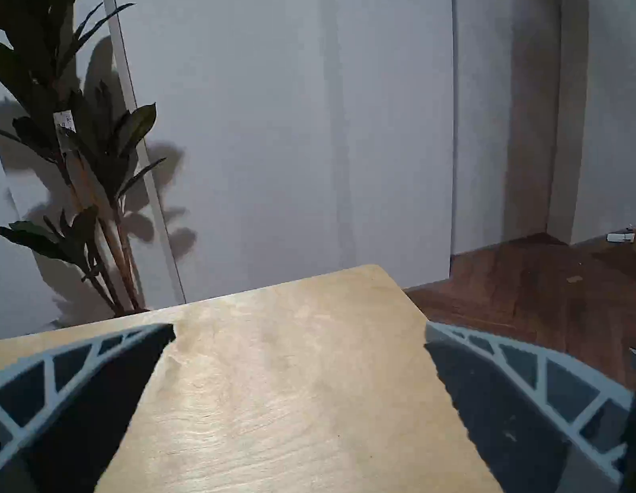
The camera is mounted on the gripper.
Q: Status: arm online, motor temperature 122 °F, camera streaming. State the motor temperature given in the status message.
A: The motor temperature is 122 °F.
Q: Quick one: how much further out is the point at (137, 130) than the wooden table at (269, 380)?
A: 0.81m
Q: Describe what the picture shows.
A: A gripper's two open fingers reach over a bare light wooden surface, with a leafy plant, pale walls and a dark wooden floor behind it.
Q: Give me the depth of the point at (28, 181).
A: 1.27m
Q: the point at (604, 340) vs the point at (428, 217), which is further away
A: The point at (428, 217)
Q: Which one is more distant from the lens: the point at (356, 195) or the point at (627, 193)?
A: The point at (627, 193)
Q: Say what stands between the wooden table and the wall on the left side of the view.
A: A leafy green plant stands between the table and the wall on the left.
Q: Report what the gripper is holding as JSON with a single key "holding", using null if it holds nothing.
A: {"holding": null}
